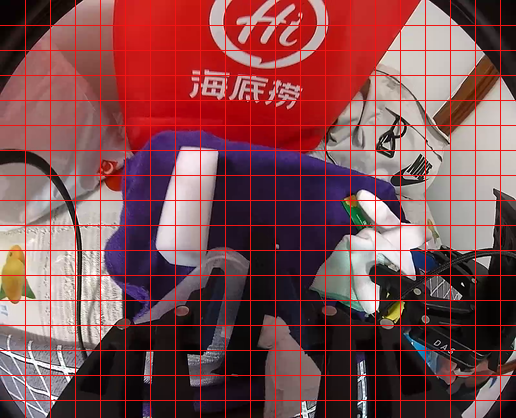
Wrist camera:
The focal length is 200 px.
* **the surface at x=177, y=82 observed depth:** 4.7 inches
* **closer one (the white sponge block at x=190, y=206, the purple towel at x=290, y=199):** The white sponge block
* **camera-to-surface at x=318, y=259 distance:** 7.7 inches
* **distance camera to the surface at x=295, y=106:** 6.5 inches
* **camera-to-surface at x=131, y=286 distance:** 4.0 inches
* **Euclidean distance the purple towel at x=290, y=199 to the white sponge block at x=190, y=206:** 4.9 inches
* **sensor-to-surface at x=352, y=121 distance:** 8.6 inches
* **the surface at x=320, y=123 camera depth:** 7.5 inches
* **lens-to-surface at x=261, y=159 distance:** 7.6 inches
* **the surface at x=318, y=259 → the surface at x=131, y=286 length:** 6.7 inches
